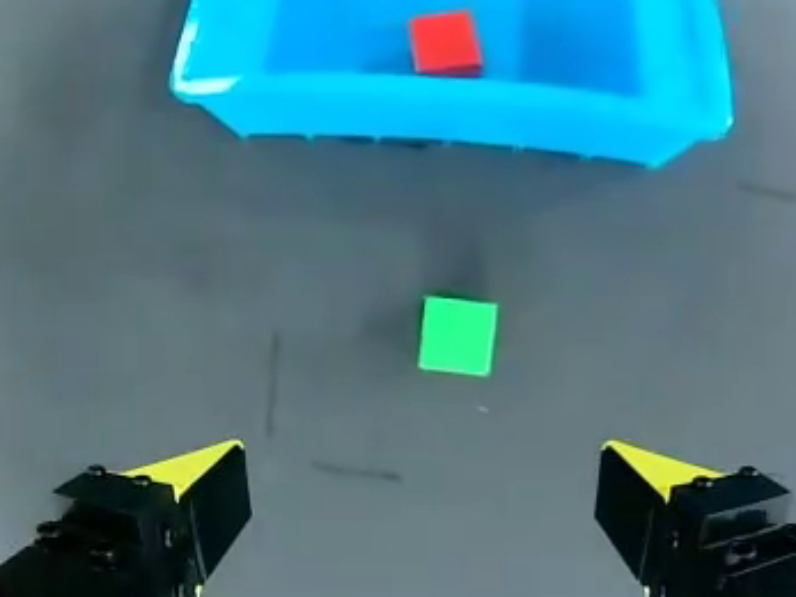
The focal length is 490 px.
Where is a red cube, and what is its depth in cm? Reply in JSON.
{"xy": [446, 44], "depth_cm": 20.1}
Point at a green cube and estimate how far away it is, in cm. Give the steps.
Position in the image: (459, 334)
Edge pixels: (419, 331), (497, 340)
Apparent size = √((497 − 419)² + (340 − 331)²) = 79 px
Real size ≈ 3.2 cm
Depth = focal length × real size ÷ apparent size = 490 × 3.2 ÷ 79 = 19.8 cm
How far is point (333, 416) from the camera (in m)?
0.225
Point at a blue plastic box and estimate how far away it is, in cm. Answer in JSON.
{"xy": [423, 118], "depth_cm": 19.7}
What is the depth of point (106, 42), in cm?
24.5
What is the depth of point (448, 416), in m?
0.223
